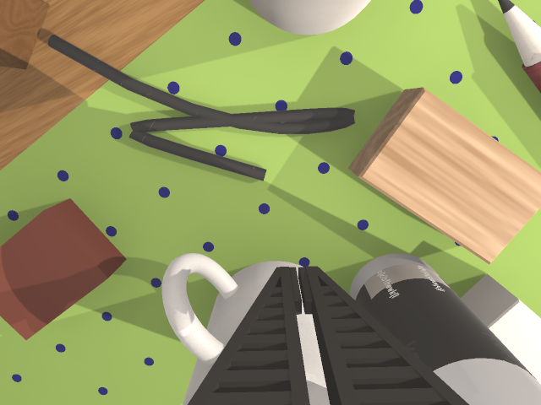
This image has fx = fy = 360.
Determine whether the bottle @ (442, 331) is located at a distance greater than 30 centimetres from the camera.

No

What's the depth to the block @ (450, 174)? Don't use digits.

Seventeen centimetres

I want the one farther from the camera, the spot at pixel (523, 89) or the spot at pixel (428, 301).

The spot at pixel (523, 89)

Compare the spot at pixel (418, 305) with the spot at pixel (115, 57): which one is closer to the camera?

The spot at pixel (418, 305)

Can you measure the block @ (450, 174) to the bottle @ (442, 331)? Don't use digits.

Seven centimetres

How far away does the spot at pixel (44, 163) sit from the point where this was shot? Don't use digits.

Twenty centimetres

